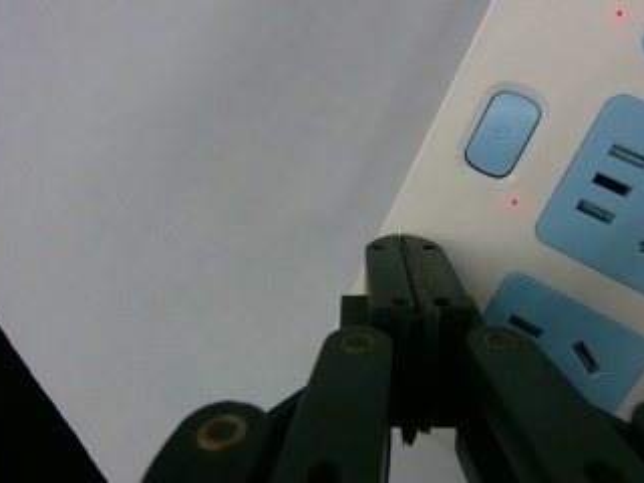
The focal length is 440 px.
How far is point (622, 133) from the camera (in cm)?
9.0
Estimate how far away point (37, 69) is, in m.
0.180
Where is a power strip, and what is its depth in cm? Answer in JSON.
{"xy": [598, 188], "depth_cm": 9.2}
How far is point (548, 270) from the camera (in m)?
0.097
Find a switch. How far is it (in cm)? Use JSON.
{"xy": [510, 119], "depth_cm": 9.7}
